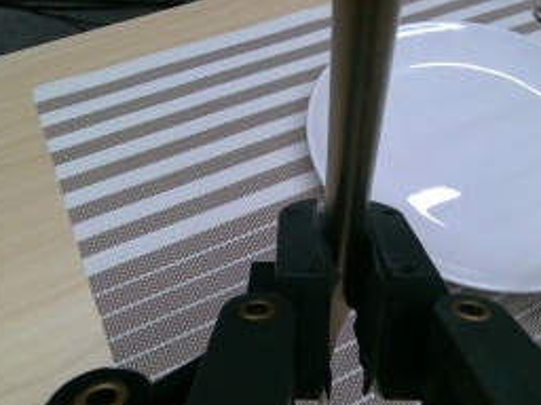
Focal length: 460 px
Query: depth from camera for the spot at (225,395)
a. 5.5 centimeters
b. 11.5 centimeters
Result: a.
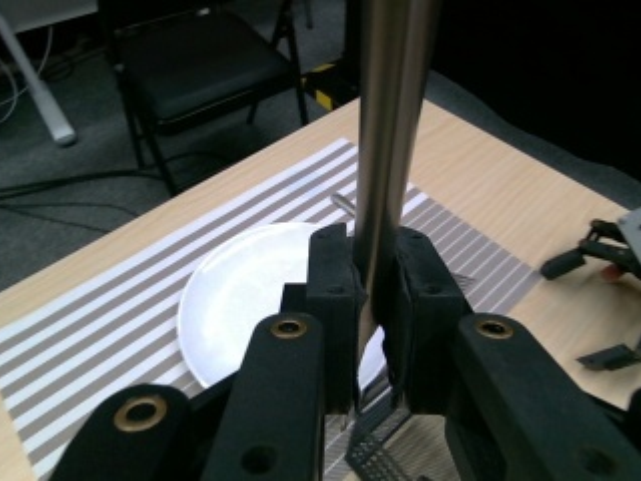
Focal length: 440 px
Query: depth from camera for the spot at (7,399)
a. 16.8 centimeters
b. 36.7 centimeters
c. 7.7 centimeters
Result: b.
